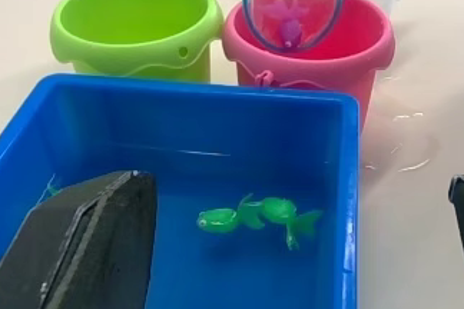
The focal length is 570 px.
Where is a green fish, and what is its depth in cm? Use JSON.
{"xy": [277, 211], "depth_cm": 33.2}
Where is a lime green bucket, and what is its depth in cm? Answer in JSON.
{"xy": [165, 22], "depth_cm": 44.5}
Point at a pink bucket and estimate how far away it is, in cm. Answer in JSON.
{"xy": [342, 62], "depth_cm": 34.9}
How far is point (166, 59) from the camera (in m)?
0.363
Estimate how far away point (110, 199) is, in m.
0.076
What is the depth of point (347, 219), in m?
0.262
